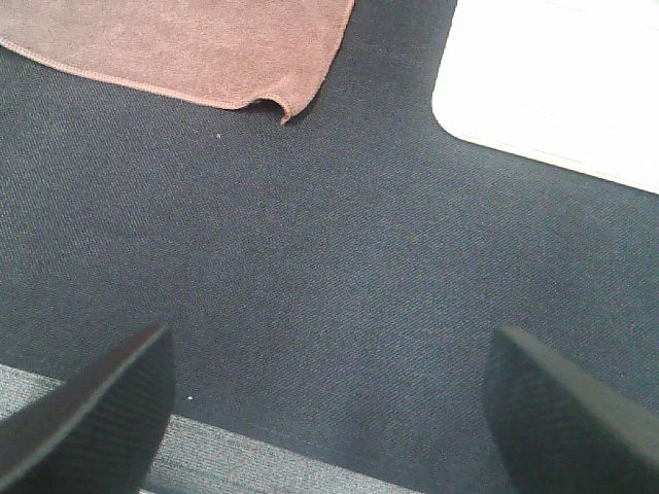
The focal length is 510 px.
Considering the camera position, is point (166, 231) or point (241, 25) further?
point (241, 25)

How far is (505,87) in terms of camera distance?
12.50 inches

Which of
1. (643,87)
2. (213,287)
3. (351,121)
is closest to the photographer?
(643,87)

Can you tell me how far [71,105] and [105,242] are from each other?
0.114 m

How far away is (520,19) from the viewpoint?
267 millimetres

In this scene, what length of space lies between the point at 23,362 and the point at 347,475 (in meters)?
0.201

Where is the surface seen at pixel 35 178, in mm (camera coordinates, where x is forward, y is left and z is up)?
(354, 200, 34)

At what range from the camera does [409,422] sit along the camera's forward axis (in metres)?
0.306

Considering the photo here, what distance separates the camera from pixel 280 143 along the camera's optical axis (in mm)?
377

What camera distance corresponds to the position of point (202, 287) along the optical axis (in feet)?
1.085

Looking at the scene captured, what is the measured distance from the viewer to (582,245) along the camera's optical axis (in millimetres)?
359

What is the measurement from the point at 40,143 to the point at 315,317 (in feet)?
0.750

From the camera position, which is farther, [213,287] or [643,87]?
[213,287]

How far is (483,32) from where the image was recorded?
289 mm

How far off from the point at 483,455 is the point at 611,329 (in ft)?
0.391

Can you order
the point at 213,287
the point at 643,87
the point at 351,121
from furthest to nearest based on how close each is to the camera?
1. the point at 351,121
2. the point at 213,287
3. the point at 643,87

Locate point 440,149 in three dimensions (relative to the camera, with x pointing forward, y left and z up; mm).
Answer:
(383, -82, 59)

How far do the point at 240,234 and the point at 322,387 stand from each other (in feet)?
0.372

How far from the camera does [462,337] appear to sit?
0.328m

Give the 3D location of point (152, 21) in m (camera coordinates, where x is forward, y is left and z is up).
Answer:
(0.413, 0.140, 0.165)

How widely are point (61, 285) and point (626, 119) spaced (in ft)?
1.180

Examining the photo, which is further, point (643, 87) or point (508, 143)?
point (508, 143)

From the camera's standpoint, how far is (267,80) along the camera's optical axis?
1.295 ft
